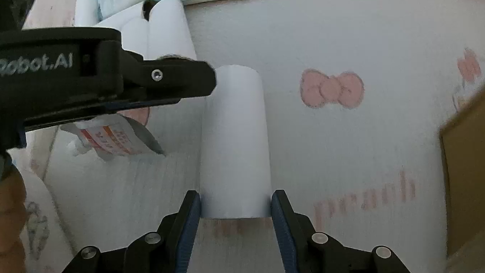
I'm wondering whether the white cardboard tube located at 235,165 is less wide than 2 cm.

nope

